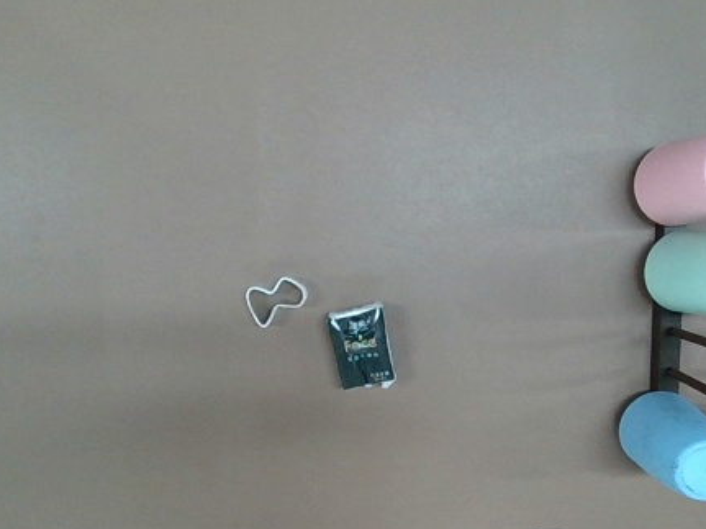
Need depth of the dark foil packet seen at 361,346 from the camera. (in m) approximately 0.591 m
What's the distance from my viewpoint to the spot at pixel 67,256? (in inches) approximately 24.9 in
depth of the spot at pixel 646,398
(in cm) approximately 58.9 cm
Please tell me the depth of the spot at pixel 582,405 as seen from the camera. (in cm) approximately 60.7 cm
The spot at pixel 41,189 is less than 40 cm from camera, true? no
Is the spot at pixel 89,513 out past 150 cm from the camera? no
